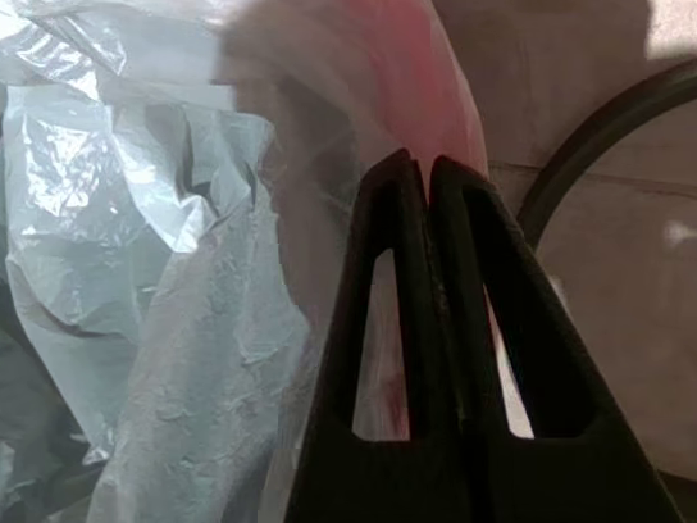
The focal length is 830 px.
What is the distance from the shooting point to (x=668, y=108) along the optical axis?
1.247 ft

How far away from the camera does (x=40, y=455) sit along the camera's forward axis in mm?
246

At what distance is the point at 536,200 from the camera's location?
1.316ft

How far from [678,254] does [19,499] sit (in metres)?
0.318

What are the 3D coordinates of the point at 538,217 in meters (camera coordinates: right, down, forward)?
(0.092, -0.022, 0.402)

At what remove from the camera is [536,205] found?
1.315 feet

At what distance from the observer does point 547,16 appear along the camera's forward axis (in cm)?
37.3

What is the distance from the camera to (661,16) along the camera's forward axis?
1.206 ft

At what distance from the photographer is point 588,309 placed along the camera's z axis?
431mm

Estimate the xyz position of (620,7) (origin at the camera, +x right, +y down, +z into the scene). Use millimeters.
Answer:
(123, -115, 367)

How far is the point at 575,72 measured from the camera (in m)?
0.382

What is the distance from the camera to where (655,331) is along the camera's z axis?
430 millimetres

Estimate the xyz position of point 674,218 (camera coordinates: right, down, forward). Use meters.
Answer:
(0.160, -0.021, 0.404)

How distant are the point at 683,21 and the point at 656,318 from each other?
15.1cm
